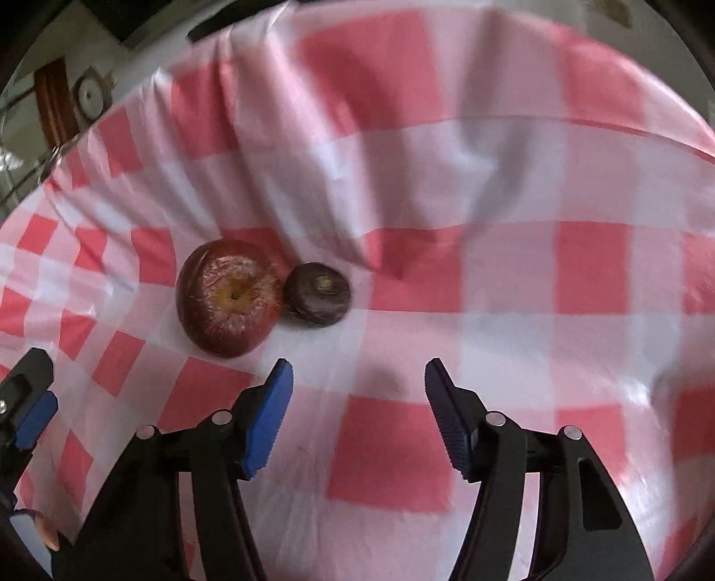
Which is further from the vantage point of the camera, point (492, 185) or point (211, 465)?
point (492, 185)

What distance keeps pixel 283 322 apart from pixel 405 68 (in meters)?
0.15

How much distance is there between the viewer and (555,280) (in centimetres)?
12.7

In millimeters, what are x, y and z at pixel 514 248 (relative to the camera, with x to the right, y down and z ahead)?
(85, -27, 131)

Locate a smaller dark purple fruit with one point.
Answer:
(318,293)

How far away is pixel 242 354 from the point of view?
12.8cm

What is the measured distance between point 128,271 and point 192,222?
0.367 feet

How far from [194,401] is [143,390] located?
5.1 centimetres

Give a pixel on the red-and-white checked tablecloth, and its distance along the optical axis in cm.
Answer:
(514, 276), 13.7 cm

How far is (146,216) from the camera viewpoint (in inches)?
6.76

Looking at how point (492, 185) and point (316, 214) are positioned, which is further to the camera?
point (316, 214)

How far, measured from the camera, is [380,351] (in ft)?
0.50

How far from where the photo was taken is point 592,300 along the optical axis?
118 millimetres

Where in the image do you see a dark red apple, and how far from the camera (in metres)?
(230, 297), 0.120 metres

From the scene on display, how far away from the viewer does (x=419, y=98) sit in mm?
89

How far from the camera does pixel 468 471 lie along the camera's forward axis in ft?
0.21

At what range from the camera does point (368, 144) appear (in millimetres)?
110

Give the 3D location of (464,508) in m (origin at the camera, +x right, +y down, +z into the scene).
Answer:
(0.047, 0.094, 0.089)

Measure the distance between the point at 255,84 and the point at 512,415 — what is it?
20.0cm

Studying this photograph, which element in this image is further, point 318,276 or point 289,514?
point 318,276
